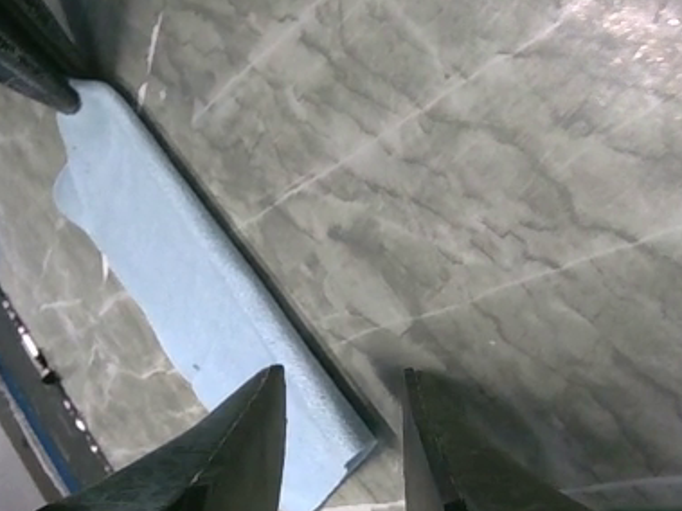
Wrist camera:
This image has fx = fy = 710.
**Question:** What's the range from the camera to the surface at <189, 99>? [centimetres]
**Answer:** 17.9 cm

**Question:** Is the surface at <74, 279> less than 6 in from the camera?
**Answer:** no

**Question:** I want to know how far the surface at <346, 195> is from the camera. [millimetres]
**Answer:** 147 mm

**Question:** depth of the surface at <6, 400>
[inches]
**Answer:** 15.3 in

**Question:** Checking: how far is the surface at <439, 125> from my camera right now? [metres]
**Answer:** 0.125 m

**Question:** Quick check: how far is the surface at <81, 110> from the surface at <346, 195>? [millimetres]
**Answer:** 107 mm

